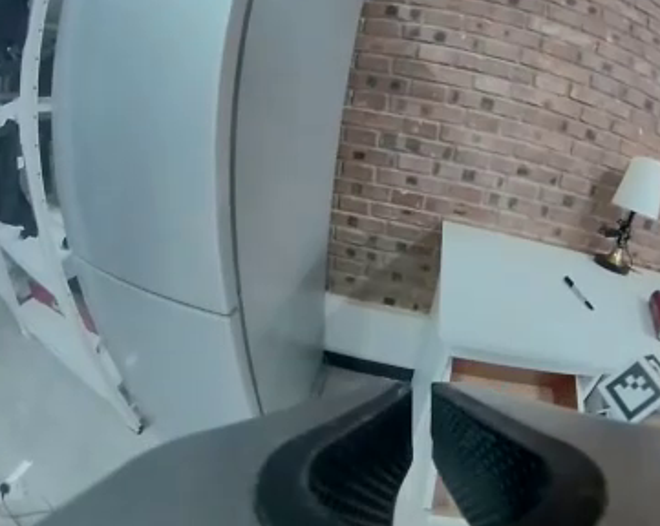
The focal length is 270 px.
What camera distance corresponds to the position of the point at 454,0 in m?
0.565

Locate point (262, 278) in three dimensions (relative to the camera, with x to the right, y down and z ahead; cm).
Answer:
(-13.9, 3.2, 58.4)

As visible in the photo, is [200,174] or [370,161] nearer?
[200,174]

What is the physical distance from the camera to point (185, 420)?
767mm

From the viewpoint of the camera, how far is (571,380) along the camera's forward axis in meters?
0.407

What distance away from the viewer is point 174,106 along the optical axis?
34.0 cm

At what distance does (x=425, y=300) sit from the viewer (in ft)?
3.341

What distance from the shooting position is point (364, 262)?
1.039 m

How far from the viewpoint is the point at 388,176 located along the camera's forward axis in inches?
34.36

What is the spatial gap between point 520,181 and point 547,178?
0.317 feet

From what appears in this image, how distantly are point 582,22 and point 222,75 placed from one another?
100.9 cm

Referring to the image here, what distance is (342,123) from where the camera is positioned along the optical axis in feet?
2.804

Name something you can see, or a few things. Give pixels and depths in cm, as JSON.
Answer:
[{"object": "brick wall", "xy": [560, 50], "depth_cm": 49.6}, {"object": "small lamp", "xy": [633, 205], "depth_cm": 47.0}, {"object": "tall white cabinet", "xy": [176, 105], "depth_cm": 33.8}]

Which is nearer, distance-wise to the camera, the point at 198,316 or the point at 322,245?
the point at 198,316

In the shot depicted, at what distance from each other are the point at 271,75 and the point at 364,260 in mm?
726

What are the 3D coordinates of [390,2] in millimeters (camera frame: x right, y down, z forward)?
(128, -805, 639)

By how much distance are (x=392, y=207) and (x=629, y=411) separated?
0.838 metres
